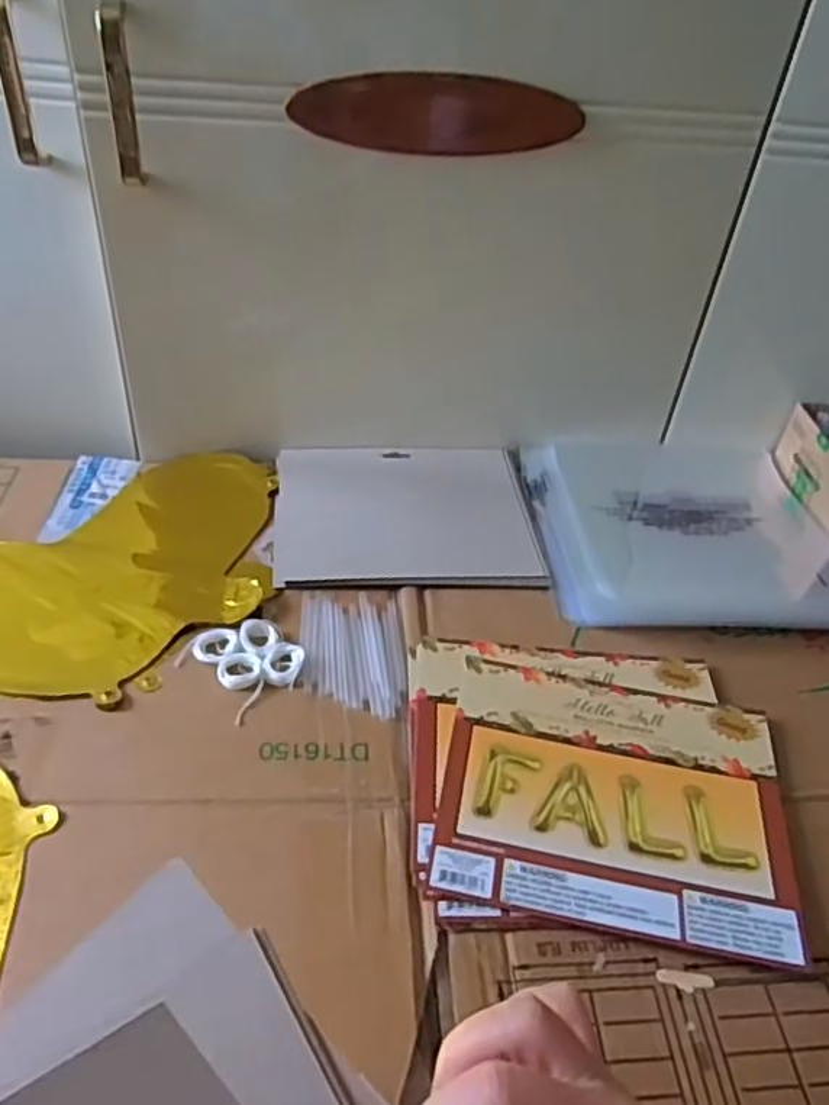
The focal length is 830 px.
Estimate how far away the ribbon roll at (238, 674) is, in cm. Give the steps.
Opposite edges: (216, 671), (261, 671)
Real size ≈ 2.8 cm
Apparent size = 261 - 216 = 45 px
Distance from the camera = focal length · real size / apparent size = 830 · 2.8 / 45 = 51.6 cm
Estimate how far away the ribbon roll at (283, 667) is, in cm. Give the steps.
Opposite edges: (283, 641), (283, 688)
Real size ≈ 3.0 cm
Apparent size = 688 - 641 = 47 px
Distance from the camera = focal length · real size / apparent size = 830 · 3.0 / 47 = 53.0 cm
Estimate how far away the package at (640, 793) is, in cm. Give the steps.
Opposite edges: (436, 816), (798, 886)
Real size ≈ 21.3 cm
Apparent size = √((798 - 436)² + (886 - 816)²) = 369 px
Distance from the camera = focal length · real size / apparent size = 830 · 21.3 / 369 = 47.9 cm
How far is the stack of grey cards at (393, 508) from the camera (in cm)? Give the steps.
Opposite edges: (272, 526), (532, 526)
Real size ≈ 20.5 cm
Apparent size = 532 - 272 = 260 px
Distance from the camera = focal length · real size / apparent size = 830 · 20.5 / 260 = 65.4 cm
